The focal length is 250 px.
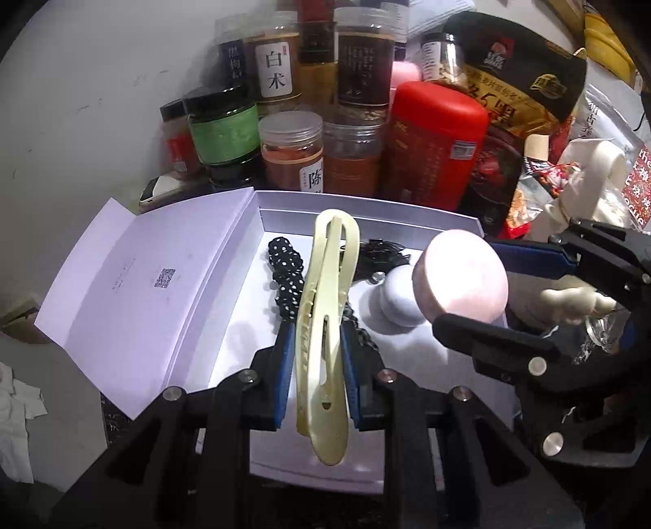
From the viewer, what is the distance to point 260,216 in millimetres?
254

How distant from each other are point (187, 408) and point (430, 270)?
10.6cm

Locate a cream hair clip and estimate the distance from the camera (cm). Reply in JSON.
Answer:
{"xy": [326, 326], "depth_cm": 11.2}

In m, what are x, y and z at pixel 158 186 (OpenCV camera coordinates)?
(-0.231, -0.109, 0.299)

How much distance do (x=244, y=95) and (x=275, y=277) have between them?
0.171 meters

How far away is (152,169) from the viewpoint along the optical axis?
1.018 ft

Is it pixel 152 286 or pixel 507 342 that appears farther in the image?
pixel 152 286

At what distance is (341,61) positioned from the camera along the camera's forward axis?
0.582ft

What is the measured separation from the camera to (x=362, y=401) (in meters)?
0.070

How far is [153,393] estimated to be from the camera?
0.114 m

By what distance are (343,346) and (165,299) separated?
14.0 centimetres

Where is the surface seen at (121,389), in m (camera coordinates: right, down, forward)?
(-0.140, 0.092, 0.119)

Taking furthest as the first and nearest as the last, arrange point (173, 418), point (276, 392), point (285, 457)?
1. point (285, 457)
2. point (276, 392)
3. point (173, 418)

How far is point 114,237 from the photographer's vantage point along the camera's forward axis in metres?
0.268

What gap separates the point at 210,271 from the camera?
6.89 inches

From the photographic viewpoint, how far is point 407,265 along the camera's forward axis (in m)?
0.198

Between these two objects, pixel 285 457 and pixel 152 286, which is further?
pixel 152 286

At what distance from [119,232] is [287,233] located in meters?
0.252
